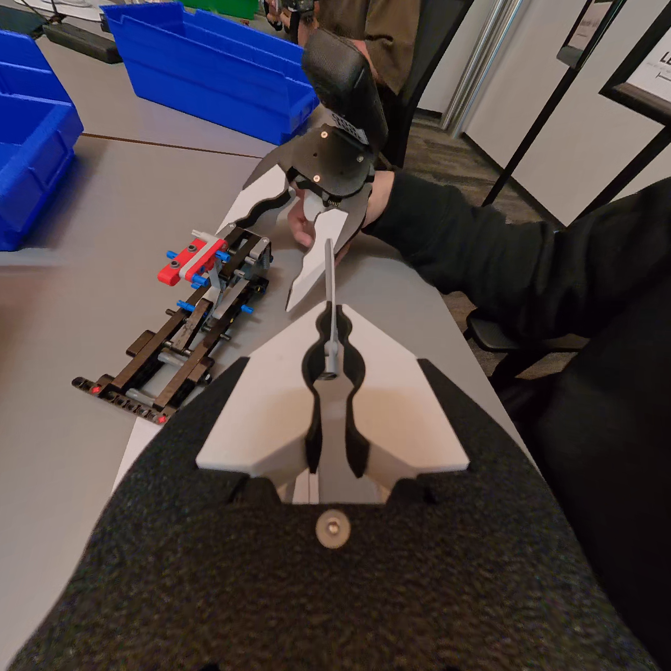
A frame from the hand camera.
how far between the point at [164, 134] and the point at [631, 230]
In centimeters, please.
60.9 cm.

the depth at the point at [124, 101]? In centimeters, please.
46.9 cm.

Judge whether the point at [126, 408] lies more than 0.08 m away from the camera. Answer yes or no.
Yes.

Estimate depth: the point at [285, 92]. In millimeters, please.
435 mm.

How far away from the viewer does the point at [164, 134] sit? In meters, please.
0.436 m.

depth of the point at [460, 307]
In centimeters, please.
150.3 cm.

